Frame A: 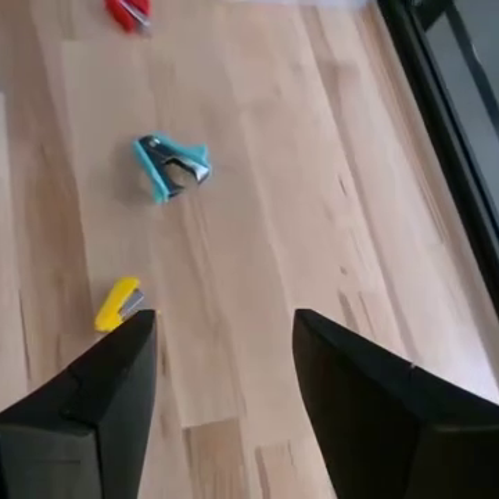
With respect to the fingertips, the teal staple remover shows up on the left side of the frame.
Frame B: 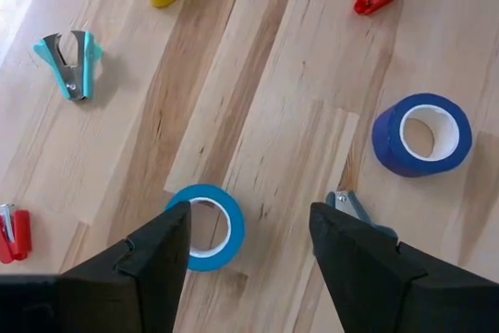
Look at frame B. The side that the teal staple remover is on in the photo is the left.
